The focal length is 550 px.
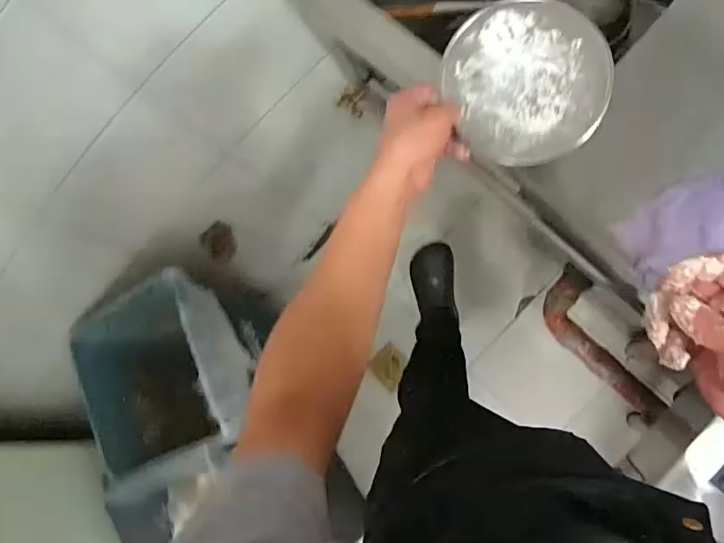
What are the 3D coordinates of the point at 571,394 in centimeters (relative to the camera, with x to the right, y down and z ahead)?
(54.1, 33.8, 135.1)

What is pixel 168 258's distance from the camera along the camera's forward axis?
1161mm

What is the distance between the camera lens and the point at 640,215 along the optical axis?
1.860 feet

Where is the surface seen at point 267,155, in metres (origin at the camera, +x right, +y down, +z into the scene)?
(-0.219, -0.258, 1.216)

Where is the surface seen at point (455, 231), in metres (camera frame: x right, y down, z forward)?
(0.257, -0.110, 1.481)

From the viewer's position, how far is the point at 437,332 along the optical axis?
4.011 ft

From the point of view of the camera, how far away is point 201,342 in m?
1.007

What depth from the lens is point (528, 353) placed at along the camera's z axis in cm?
142.2

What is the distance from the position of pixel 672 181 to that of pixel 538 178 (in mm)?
165

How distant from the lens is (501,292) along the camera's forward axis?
1441mm

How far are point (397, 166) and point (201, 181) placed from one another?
0.793 m

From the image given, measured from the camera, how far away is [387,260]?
469 millimetres

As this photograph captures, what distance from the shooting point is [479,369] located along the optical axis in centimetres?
147.2

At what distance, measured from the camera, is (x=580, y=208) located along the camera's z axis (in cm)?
60.3
